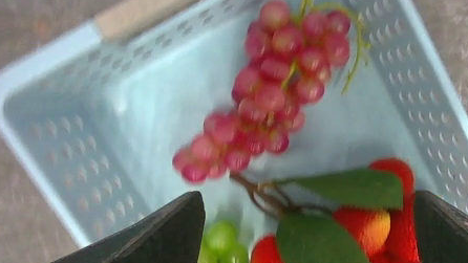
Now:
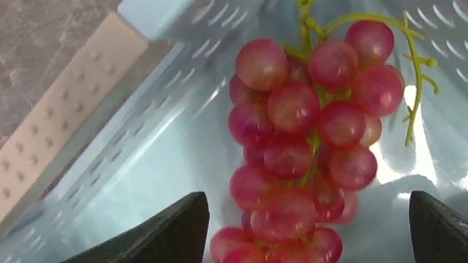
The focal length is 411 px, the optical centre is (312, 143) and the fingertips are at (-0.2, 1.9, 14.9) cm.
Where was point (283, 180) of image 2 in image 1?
[270, 81]
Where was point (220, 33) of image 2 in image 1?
out of view
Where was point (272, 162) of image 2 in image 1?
[266, 69]
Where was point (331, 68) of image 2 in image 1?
[314, 25]
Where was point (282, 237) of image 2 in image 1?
[258, 118]
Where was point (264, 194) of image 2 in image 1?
[256, 87]
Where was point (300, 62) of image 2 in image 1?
[295, 24]
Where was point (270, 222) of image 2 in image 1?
[253, 106]
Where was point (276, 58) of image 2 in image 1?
[284, 14]
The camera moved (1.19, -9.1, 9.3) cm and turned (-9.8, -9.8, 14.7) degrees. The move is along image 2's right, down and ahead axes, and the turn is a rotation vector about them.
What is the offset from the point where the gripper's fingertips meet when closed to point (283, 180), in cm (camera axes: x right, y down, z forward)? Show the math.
Same point in image 1: (270, 81)
Lens distortion: small
Corrected for the turn = (270, 81) rotated by (9.8, 9.8, -14.7) degrees = (316, 12)
Parallax in y = 12 - 180 = -168 px
Pixels from centre = 12 - 143 = -131 px
Depth = (focal length · move down - pixels from centre · move ahead) / parallax = (411 · (-9.1) - (-131) · 9.3) / (-168) = (-3740.1 - (-1218.3)) / (-168) = -2521.8 / (-168) = 15.0 cm
Right of the camera = (x - centre x) · depth / focal length = (283 - 312) · 15.0 / 411 = -1.1 cm
Down from the camera = (y - centre y) · depth / focal length = (180 - 143) · 15.0 / 411 = 1.4 cm
Offset = (right, down, depth) - fingertips = (-1.1, 1.4, 15.0) - (-0.2, 1.9, 14.9) = (-0.9, -0.5, 0.1) cm
Between the fingers? maybe
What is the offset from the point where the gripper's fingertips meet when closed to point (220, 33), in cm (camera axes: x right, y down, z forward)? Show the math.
Same point in image 1: out of view, so can't triangulate
Estimated depth ≈ 14.0 cm
Right of the camera = (x - centre x) · depth / focal length = (220 - 312) · 14.0 / 411 = -3.1 cm
Down from the camera = (y - centre y) · depth / focal length = (33 - 143) · 14.0 / 411 = -3.7 cm
Offset = (right, down, depth) - fingertips = (-3.1, -3.7, 14.0) - (-0.2, 1.9, 14.9) = (-2.9, -5.6, -0.9) cm
Between the fingers? no
